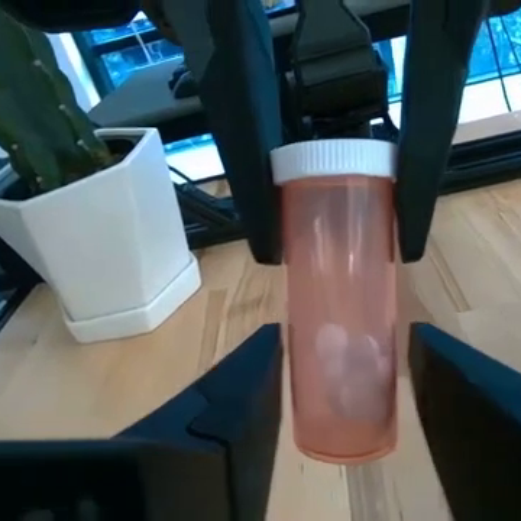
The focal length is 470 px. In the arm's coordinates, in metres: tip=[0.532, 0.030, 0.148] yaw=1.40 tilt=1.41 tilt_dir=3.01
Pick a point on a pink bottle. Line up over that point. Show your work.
Pink bottle: at (336, 310)
Spot straight below the gripper: (354, 340)
Error right in the picture ≈ -0.002 m
Error up in the picture ≈ -0.008 m (measured in the arm's xy plane; from this camera angle, the point appears above the landing spot)
Picture right, in the arm's axes = (cos(yaw), sin(yaw)) = (cos(1.40), sin(1.40)) = (0.170, 0.985)
Picture up, in the arm's axes = (-sin(yaw), cos(yaw)) = (-0.985, 0.170)
Move = error right × picture right + error up × picture up = -0.002 × (0.170, 0.985) + (-0.008) × (-0.985, 0.170) = (0.008, -0.003) m
New position = tip + move = (0.532, 0.030) + (0.008, -0.003) = (0.540, 0.027) m
Length of the move = √(0.008² + (-0.003)²) = 0.009 m
Lined up to begin with (within 0.02 m)? 0.009 < 0.02, so yes
